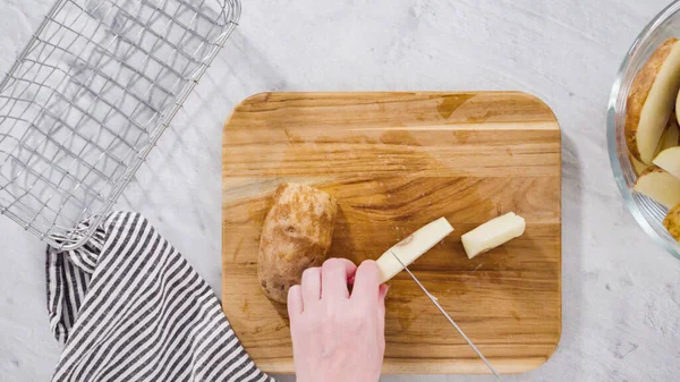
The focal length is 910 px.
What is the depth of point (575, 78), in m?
0.882
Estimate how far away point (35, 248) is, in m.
0.897
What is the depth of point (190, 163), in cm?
89.0
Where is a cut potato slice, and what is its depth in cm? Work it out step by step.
Position in the image: (413, 248)
Endpoints: (380, 272), (448, 221)
Size in the image = √((448 − 380)² + (272 − 221)²) = 85 px
Physical size ≈ 7.7 cm
Depth = focal length × physical size / size in the image = 910 × 7.7 / 85 = 82.4 cm
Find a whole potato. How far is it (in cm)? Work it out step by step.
Position in the image: (294, 237)
Endpoints: (270, 297), (314, 188)
Size in the image = √((314 − 270)² + (297 − 188)²) = 118 px
Physical size ≈ 10.6 cm
Depth = focal length × physical size / size in the image = 910 × 10.6 / 118 = 81.7 cm
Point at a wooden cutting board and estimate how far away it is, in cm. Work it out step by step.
Position in the image: (396, 201)
Endpoints: (222, 163), (559, 259)
Size in the image = √((559 − 222)² + (259 − 163)²) = 350 px
Physical size ≈ 32.9 cm
Depth = focal length × physical size / size in the image = 910 × 32.9 / 350 = 85.5 cm
